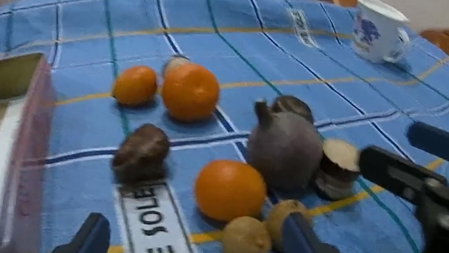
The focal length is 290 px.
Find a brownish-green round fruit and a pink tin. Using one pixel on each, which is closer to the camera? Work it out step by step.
Brownish-green round fruit: pixel (246, 242), depth: about 12.8 cm
Pink tin: pixel (11, 248), depth: about 10.0 cm
Compare the depths: 10.0 < 12.8
Closer: pink tin
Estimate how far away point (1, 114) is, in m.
0.220
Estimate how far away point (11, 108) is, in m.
0.227
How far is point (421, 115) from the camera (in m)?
0.274
